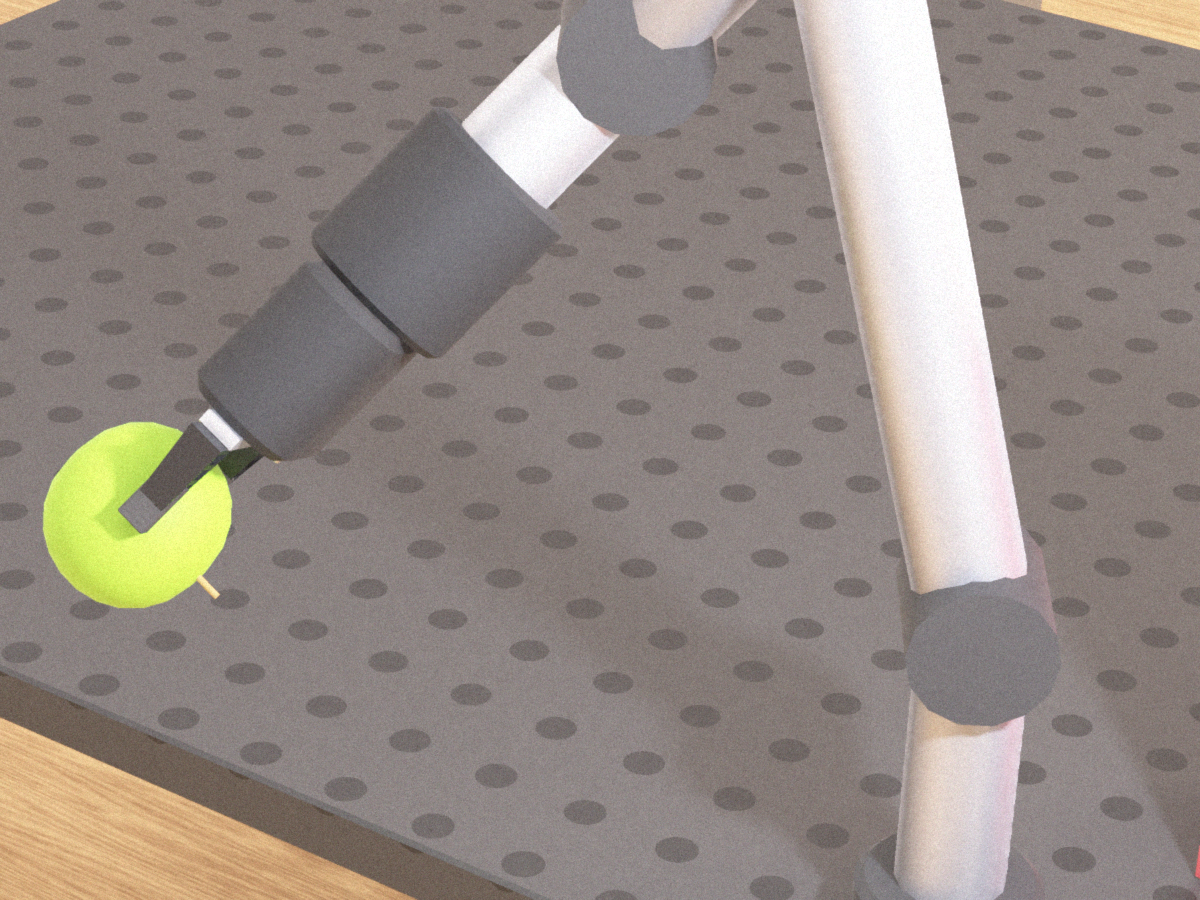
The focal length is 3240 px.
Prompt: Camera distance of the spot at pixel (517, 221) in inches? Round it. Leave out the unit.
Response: 46

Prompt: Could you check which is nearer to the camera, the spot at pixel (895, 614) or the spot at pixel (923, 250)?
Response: spot at pixel (923, 250)

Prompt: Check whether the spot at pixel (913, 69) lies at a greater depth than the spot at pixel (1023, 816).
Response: no

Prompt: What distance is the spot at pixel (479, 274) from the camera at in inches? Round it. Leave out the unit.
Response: 46

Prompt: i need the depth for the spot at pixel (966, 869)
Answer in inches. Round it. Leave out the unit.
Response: 49

